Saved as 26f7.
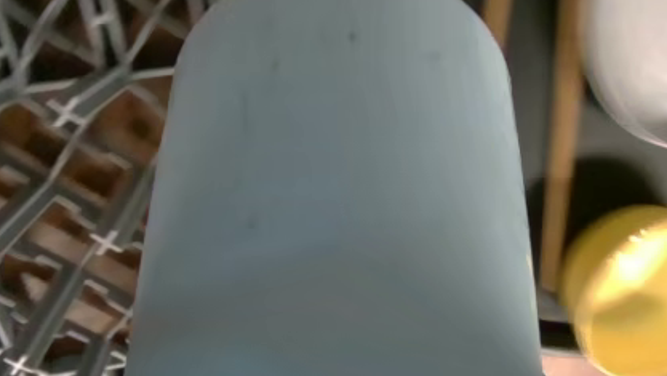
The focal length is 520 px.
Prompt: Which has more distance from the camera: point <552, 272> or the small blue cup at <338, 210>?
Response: point <552, 272>

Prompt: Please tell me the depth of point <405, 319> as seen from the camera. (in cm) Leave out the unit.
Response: 6.1

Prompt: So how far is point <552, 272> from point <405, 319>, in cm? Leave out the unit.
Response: 32.6

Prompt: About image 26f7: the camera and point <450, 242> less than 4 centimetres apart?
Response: no

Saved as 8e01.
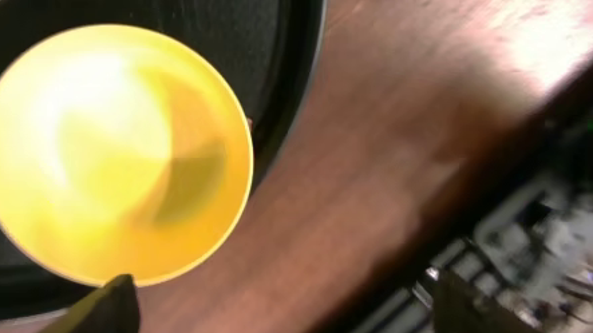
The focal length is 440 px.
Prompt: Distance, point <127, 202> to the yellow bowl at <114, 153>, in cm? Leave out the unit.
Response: 2.8

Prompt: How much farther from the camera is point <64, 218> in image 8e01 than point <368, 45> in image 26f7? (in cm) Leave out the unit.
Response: 13.4

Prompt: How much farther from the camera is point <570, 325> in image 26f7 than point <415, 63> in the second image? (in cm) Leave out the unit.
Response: 11.1

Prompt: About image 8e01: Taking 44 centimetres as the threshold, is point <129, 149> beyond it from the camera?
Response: no

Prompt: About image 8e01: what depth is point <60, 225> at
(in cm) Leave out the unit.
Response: 21.0

